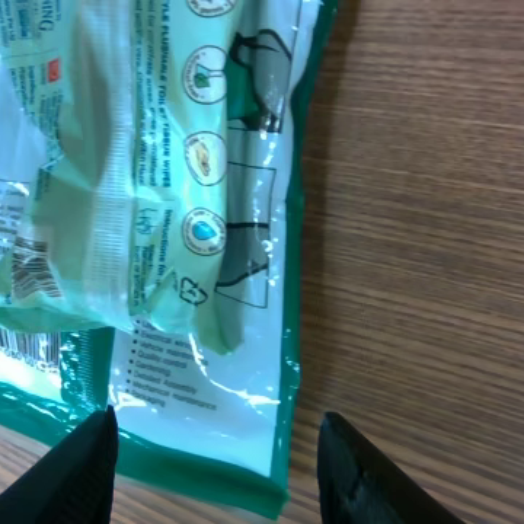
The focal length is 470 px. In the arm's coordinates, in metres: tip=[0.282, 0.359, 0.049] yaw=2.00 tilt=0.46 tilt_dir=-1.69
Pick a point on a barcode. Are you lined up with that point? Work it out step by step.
Barcode: pixel (32, 348)
Spot straight below the gripper: (278, 354)
Gap right in the picture ≈ -0.094 m
Gap up in the picture ≈ -0.013 m
Picture right, in the arm's axes = (cos(yaw), sin(yaw)) = (cos(2.00), sin(2.00)) = (-0.416, 0.909)
Picture up, in the arm's axes = (-sin(yaw), cos(yaw)) = (-0.909, -0.416)
Move = gap right × picture right + gap up × picture up = -0.094 × (-0.416, 0.909) + (-0.013) × (-0.909, -0.416) = (0.051, -0.080) m
New position = tip + move = (0.282, 0.359) + (0.051, -0.080) = (0.333, 0.279) m
Length of the move = √(0.051² + (-0.080)²) = 0.095 m
Lined up (within 0.02 m)? 0.095 ≥ 0.02, so no
